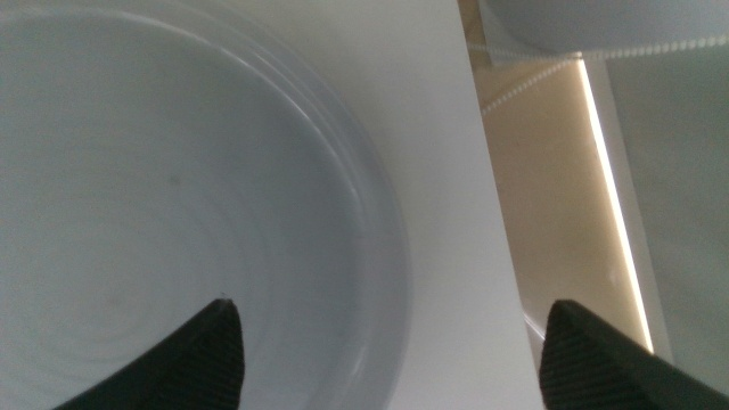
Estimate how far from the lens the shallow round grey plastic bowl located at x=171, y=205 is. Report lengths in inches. That's 6 inches.
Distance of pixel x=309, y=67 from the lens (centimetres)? About 16 centimetres.
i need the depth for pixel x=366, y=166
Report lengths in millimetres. 174 millimetres or so.
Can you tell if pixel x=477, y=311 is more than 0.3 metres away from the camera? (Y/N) N.
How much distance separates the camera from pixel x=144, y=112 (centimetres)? Depth: 16 centimetres.
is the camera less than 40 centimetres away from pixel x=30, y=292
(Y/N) Y.
